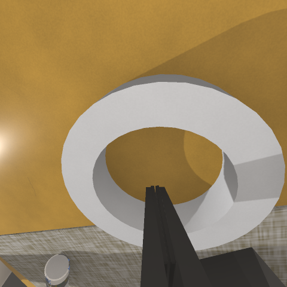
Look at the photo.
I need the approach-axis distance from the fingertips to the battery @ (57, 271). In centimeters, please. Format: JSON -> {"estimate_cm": 3.1}
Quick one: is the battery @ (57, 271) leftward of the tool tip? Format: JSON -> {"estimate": true}
